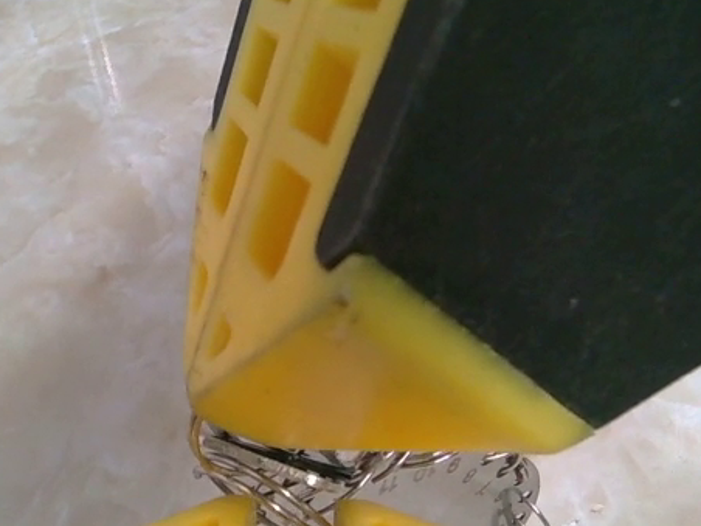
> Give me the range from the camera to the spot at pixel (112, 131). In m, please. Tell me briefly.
About 0.351 m.
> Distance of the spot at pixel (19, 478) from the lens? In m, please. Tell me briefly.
Its depth is about 0.207 m.
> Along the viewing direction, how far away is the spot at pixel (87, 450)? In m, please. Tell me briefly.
Somewhere near 0.216 m.
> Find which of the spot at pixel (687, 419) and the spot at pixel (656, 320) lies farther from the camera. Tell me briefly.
The spot at pixel (687, 419) is the farther one.
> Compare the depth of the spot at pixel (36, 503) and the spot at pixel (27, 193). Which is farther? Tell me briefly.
I'd go with the spot at pixel (27, 193).
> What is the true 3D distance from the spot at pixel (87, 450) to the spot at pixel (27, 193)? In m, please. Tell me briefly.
Somewhere around 0.161 m.
